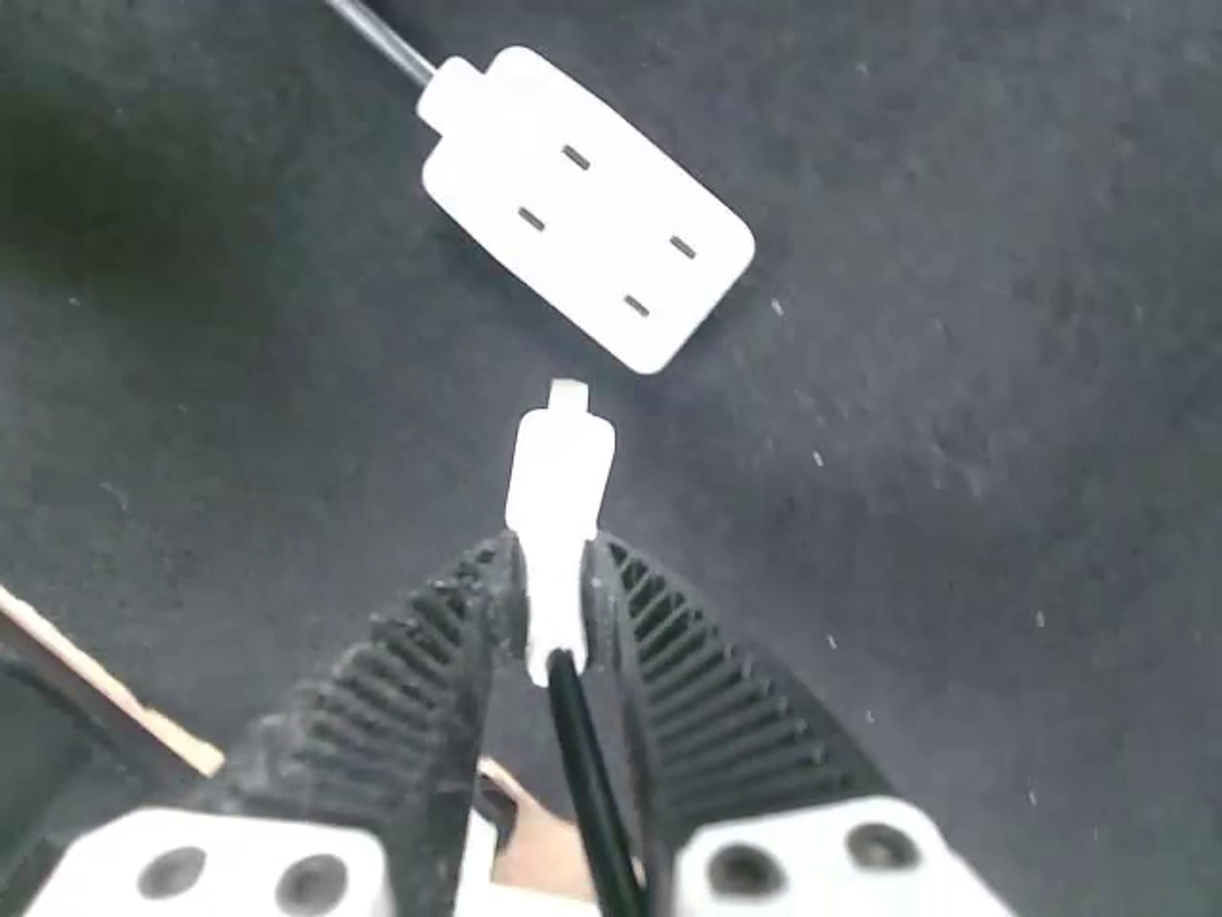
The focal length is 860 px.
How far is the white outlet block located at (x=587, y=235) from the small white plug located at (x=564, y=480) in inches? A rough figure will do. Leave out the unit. 2
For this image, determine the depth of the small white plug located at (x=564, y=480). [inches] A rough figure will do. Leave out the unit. 6
